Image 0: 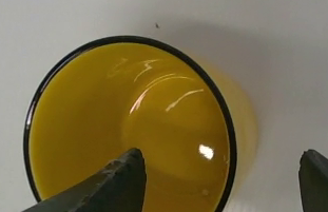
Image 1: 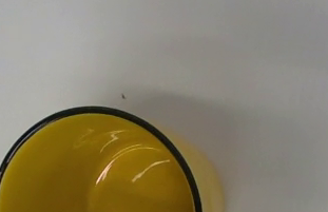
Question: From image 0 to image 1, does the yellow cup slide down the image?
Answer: yes

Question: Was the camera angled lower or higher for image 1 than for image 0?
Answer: higher

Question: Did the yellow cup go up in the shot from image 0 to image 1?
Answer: no

